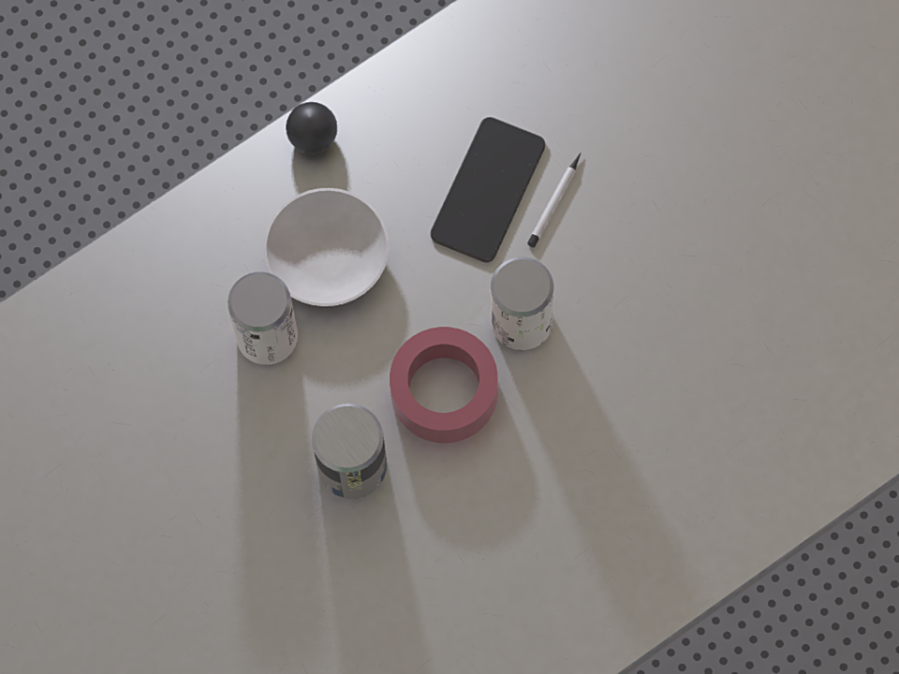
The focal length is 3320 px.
<question>I want to know how far the pen near (x=552, y=203) is from the camera. Report lengths in meters.</question>
<answer>3.60 metres</answer>
<question>At what distance from the camera does the ball near (x=311, y=127) appear? Report lengths in meters.</question>
<answer>3.59 metres</answer>
<question>What's the straight distance from the pen near (x=552, y=203) over to the can near (x=522, y=303)? Report lengths in meters.</question>
<answer>0.19 metres</answer>
<question>What's the camera's distance to the point at (x=844, y=606)? Report lengths in meters.</question>
<answer>4.38 metres</answer>
<question>Checking: how far is the point at (x=515, y=168) from the ball near (x=311, y=127)? Report lengths in meters.</question>
<answer>0.23 metres</answer>
<question>Report the depth value at the can near (x=522, y=303). Report lengths in meters.</question>
<answer>3.45 metres</answer>
<question>How do the point at (x=469, y=186) and the point at (x=8, y=237) compare, which is closer to the camera?</question>
<answer>The point at (x=469, y=186)</answer>
